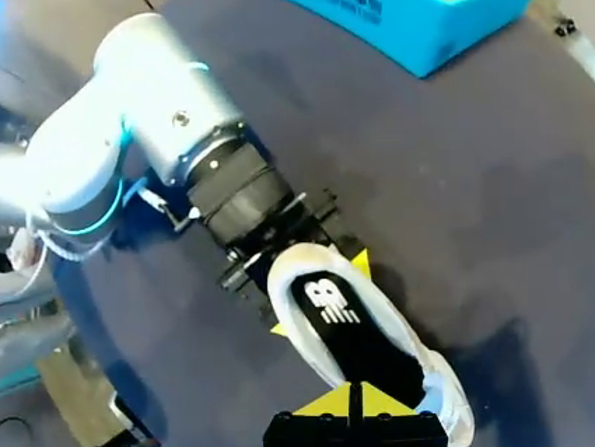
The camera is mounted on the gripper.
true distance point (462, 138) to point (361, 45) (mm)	195
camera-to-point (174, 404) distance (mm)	334
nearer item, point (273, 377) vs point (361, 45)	point (273, 377)
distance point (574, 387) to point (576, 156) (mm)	348
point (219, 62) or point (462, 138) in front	point (462, 138)
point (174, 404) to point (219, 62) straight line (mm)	500
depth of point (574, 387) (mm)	225
